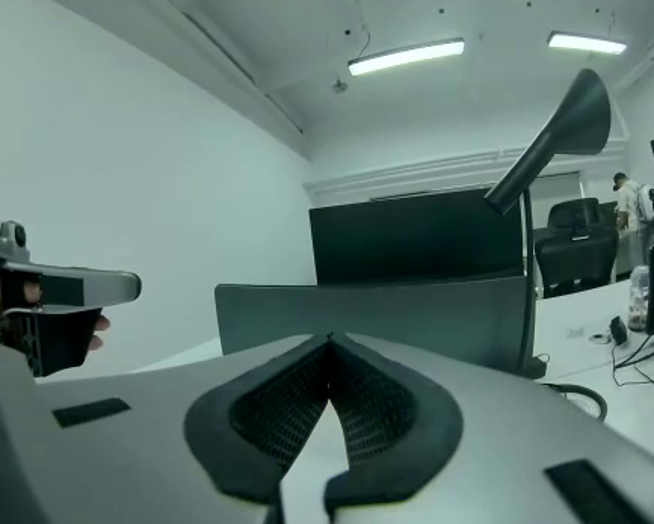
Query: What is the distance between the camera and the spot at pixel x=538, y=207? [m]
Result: 2.59 m
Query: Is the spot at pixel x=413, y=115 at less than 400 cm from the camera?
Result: yes
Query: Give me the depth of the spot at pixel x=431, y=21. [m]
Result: 1.51 m
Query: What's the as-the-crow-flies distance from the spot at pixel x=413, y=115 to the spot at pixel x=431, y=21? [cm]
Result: 138 cm
